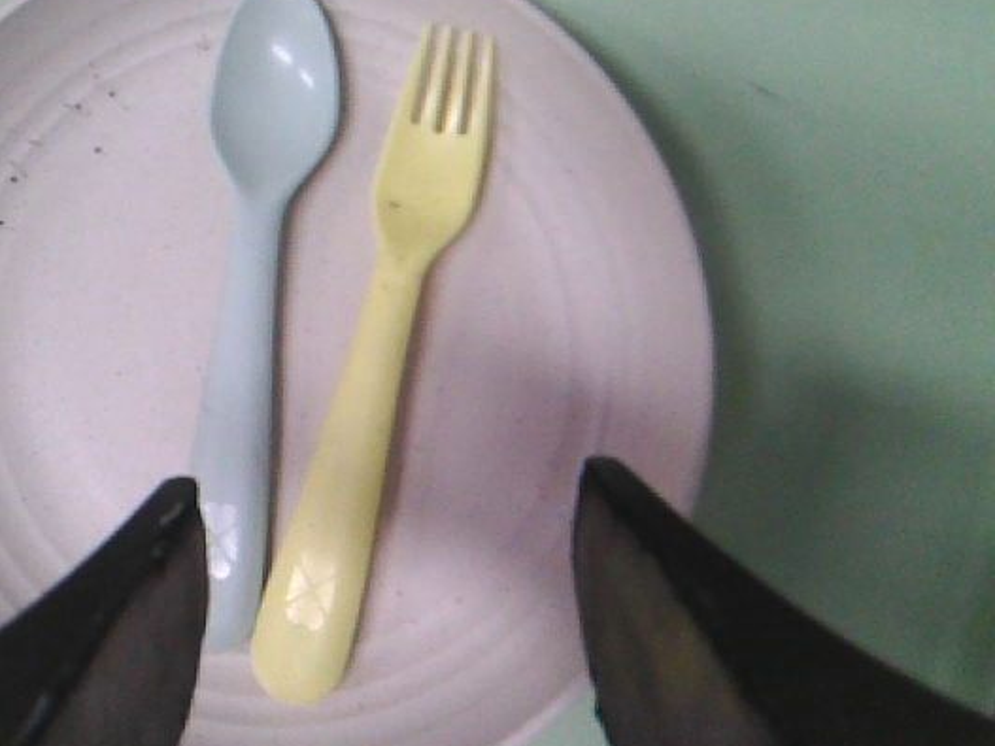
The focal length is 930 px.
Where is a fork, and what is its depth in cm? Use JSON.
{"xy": [438, 136], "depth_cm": 22.6}
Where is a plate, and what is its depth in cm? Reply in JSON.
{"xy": [27, 291], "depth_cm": 23.1}
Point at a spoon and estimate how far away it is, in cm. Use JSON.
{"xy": [274, 106], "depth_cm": 22.6}
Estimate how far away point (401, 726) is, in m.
0.198
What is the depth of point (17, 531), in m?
0.220
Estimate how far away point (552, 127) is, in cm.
21.9
